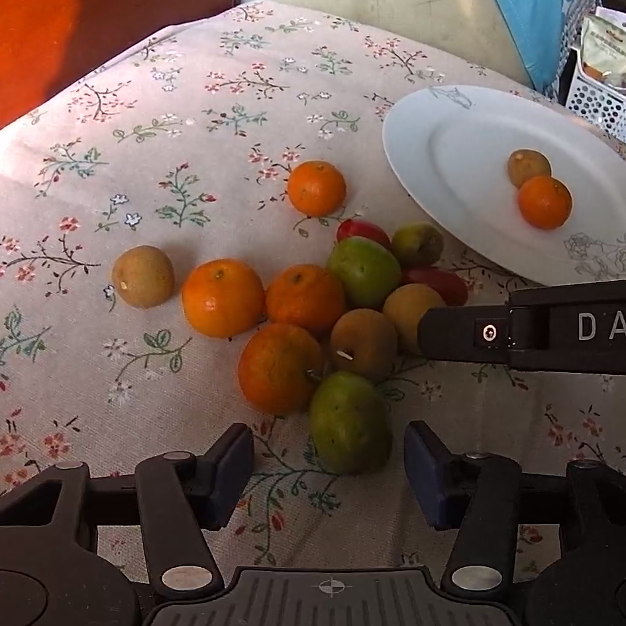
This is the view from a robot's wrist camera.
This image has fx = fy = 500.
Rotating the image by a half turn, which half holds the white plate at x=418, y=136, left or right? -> Left
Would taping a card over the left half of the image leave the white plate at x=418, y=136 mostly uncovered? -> Yes
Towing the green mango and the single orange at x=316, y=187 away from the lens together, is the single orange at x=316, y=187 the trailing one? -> No
